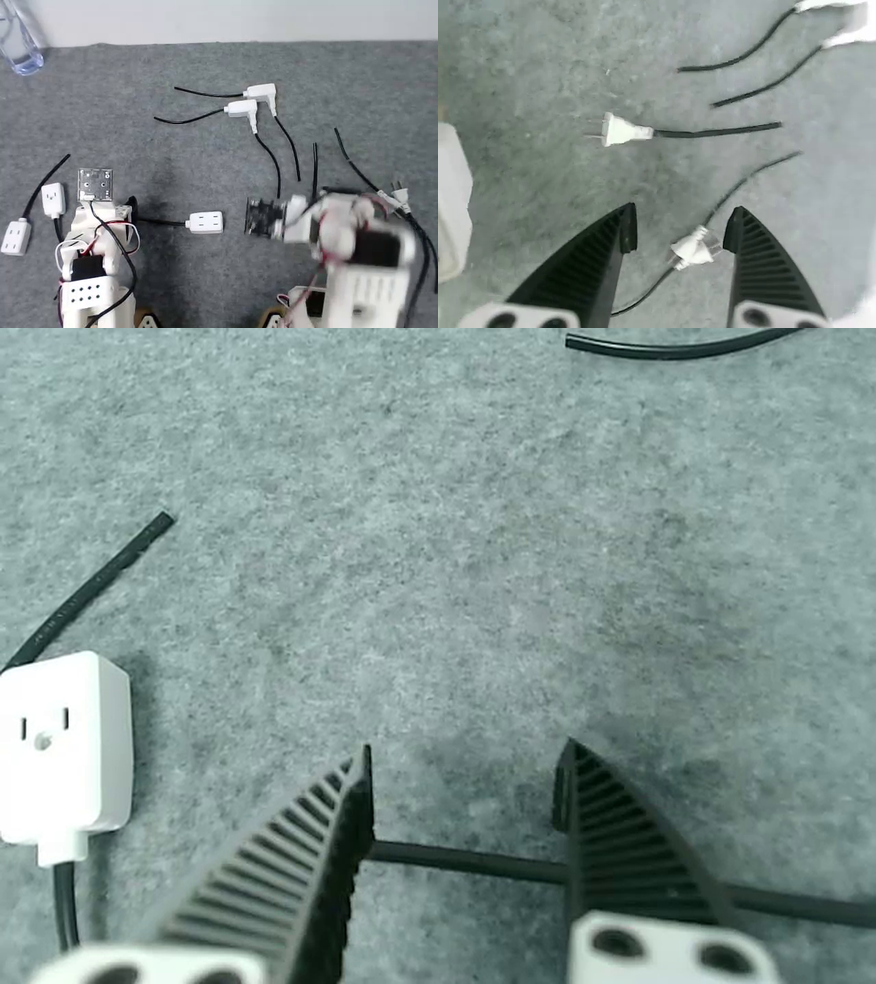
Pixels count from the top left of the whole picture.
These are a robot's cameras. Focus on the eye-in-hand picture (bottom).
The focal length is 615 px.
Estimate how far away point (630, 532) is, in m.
0.193
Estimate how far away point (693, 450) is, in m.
0.203
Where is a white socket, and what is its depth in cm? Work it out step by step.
Pixel: (60, 745)
Edges: (66, 655), (66, 861)
Size in the image = 861 − 655 = 206 px
Real size ≈ 5.5 cm
Distance from the camera = focal length × real size / size in the image = 615 × 5.5 / 206 = 16.4 cm
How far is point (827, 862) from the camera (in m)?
0.152
